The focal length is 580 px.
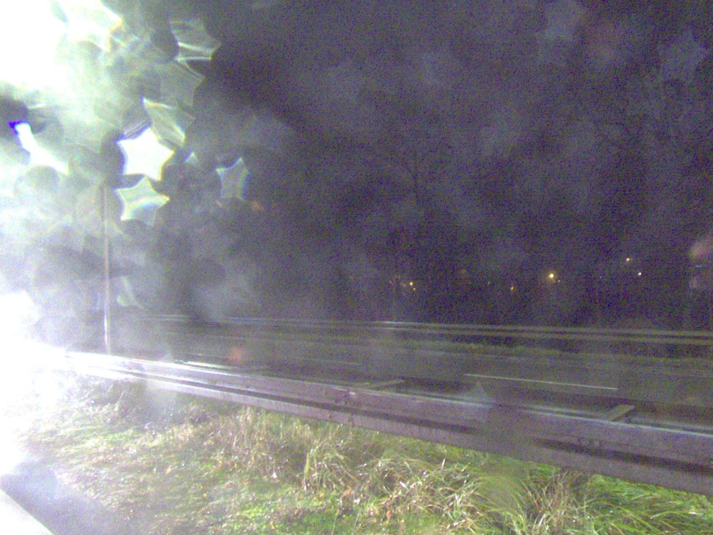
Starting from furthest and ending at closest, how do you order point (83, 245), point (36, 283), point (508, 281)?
point (36, 283) → point (83, 245) → point (508, 281)

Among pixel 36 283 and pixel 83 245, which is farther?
pixel 36 283

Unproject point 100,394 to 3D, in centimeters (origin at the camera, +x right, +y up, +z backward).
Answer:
(-346, -169, -819)

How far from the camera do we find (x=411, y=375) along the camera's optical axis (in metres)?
10.9

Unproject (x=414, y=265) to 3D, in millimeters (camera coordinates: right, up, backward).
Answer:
(4736, 201, -46957)

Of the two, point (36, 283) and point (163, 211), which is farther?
point (163, 211)

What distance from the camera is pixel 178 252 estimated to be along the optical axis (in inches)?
1439

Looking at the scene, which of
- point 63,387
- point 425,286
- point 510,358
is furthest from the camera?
point 425,286

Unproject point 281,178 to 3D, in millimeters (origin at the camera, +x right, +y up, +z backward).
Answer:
(-6169, 7231, -49783)

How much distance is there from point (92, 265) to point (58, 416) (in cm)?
5459

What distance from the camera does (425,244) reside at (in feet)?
160

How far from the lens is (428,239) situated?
4848 centimetres

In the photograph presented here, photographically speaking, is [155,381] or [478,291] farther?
[478,291]

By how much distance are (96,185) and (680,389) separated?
9.33 meters

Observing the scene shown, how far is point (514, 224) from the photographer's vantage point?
33439 millimetres

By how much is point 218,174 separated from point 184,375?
212 ft

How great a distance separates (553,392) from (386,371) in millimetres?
4098

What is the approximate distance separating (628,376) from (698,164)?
40.6ft

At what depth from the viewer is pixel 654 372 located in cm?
1204

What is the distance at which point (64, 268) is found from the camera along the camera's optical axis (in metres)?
53.3

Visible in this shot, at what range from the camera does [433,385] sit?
30.7ft

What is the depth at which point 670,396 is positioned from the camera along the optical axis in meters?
7.96

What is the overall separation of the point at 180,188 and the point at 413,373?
226 ft
